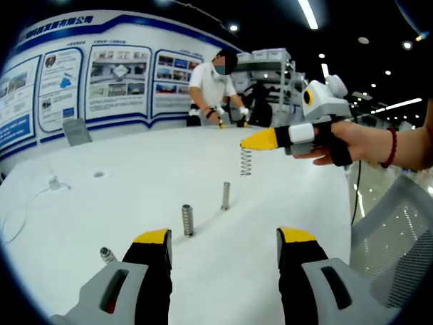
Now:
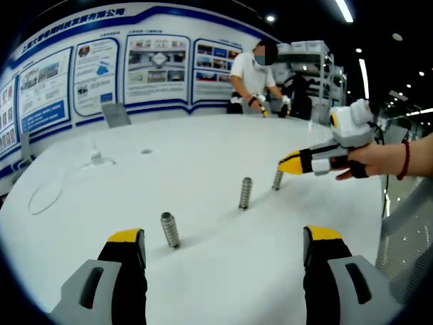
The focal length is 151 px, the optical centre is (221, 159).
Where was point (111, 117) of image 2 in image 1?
[71, 134]
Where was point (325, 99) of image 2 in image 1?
[286, 105]
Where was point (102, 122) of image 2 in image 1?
[64, 139]
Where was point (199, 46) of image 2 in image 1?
[160, 57]
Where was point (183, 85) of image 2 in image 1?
[142, 98]
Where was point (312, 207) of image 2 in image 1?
[268, 226]
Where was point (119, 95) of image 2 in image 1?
[80, 109]
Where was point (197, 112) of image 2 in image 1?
[156, 126]
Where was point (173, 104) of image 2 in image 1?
[133, 118]
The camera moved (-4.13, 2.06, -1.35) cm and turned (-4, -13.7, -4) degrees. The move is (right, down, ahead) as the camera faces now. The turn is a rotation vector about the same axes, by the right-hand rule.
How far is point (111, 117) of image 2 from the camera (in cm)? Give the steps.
Match in image 1: (71, 134)
Lens distortion: too large to triangulate
Depth by eye ~ 107.4 cm
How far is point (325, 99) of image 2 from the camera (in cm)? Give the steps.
Match in image 1: (286, 105)
Lens distortion: too large to triangulate
Depth by eye ~ 233.1 cm
